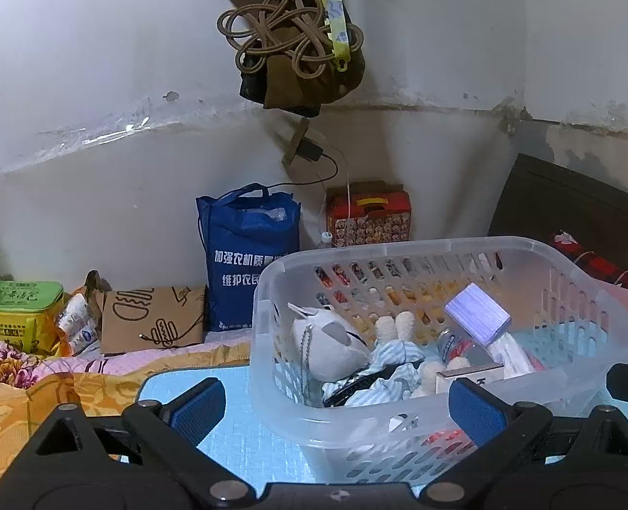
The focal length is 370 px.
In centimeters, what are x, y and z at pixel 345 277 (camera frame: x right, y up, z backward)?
(2.9, -2.1, -33.5)

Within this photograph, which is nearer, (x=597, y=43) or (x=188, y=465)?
(x=188, y=465)

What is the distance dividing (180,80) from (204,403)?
36.67 inches

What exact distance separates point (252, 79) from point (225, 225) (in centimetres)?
36.5

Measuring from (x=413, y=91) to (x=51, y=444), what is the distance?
118.5cm

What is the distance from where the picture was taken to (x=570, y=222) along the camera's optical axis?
962 mm

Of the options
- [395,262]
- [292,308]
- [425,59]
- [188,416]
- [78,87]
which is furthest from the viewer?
[425,59]

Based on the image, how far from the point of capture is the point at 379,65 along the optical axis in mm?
976

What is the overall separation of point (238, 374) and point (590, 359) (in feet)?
1.078

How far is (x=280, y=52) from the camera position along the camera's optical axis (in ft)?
2.244

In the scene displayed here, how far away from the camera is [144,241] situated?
3.142 feet

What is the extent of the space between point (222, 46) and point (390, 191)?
68.0 cm

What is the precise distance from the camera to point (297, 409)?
0.173 metres

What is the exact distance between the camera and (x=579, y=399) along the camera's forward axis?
0.671 ft

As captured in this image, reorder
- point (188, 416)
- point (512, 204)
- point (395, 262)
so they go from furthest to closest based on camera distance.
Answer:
point (512, 204) → point (395, 262) → point (188, 416)

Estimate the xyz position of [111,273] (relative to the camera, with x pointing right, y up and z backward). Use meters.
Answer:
(-0.596, -0.039, -0.954)

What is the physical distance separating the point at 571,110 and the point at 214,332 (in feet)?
4.473

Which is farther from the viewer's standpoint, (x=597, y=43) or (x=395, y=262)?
(x=597, y=43)

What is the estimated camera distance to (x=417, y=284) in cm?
34.1

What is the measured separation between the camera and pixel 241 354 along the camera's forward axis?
82.0cm

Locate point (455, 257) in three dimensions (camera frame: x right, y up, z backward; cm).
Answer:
(13.7, 0.0, -33.6)

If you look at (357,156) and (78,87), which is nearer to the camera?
(78,87)

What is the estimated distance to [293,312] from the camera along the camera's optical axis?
0.994ft
